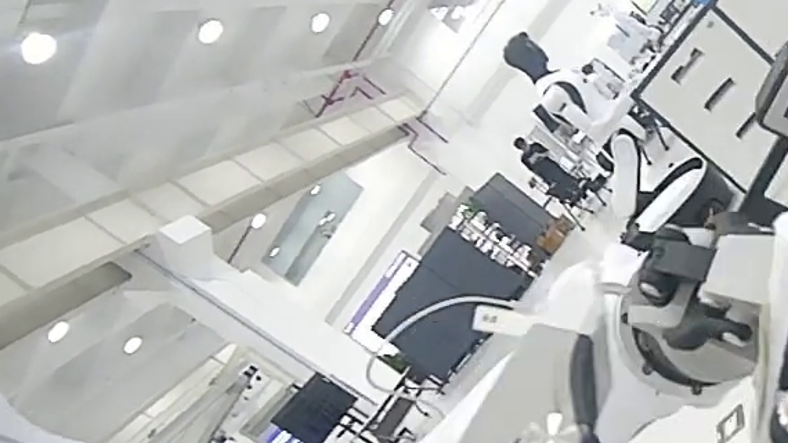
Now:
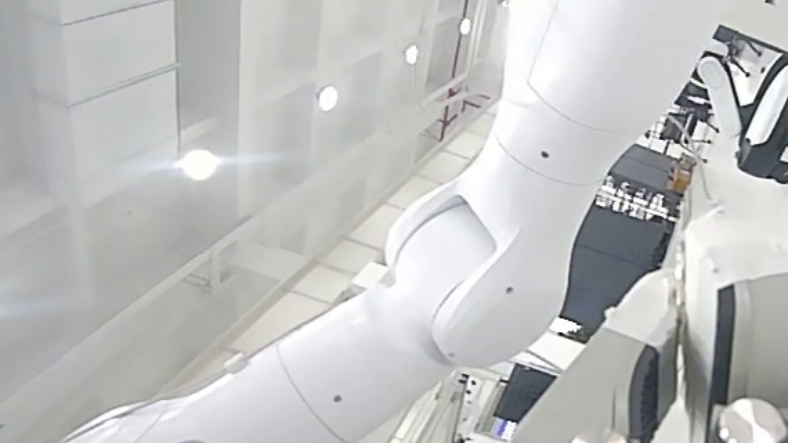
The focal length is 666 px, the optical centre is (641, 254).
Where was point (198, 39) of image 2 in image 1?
out of view
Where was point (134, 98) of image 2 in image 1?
out of view
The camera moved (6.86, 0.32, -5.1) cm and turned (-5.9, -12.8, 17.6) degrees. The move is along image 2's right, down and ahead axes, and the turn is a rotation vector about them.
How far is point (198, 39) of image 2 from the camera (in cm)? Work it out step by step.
Match in image 1: out of view, so can't triangulate
Estimated depth ~ 369.6 cm
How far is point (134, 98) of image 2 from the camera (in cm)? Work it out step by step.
Match in image 1: out of view, so can't triangulate
Estimated depth ~ 341.2 cm
